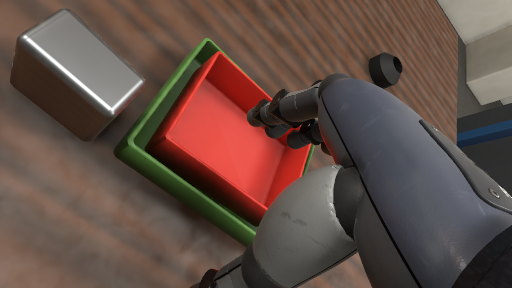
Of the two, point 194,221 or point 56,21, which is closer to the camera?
point 56,21

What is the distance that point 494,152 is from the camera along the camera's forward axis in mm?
2521

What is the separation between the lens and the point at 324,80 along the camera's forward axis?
0.471ft

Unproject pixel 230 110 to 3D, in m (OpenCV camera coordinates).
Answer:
(-0.036, -0.047, 0.458)

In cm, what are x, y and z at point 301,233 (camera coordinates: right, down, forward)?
(1.4, 2.7, 10.0)

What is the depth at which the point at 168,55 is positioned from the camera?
42.8cm

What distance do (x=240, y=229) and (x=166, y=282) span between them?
0.316ft

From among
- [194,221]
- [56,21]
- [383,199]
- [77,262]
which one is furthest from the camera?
[194,221]

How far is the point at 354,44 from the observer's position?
755mm

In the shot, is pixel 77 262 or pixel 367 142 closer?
pixel 367 142

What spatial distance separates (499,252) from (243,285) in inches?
3.53

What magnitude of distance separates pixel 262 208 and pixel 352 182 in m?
0.291

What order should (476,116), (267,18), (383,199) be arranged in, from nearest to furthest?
1. (383,199)
2. (267,18)
3. (476,116)

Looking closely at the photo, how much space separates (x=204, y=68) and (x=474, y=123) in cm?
310.9

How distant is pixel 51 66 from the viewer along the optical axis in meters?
0.254

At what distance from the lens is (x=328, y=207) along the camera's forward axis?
0.096m

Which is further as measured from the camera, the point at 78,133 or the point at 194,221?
the point at 194,221

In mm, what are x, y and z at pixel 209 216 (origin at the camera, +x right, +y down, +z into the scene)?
(-54, 85, 384)

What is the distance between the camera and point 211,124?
1.417ft

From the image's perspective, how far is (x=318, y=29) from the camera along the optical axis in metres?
0.674

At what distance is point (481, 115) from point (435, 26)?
6.916 ft

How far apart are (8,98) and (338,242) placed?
1.102ft

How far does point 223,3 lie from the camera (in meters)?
0.518
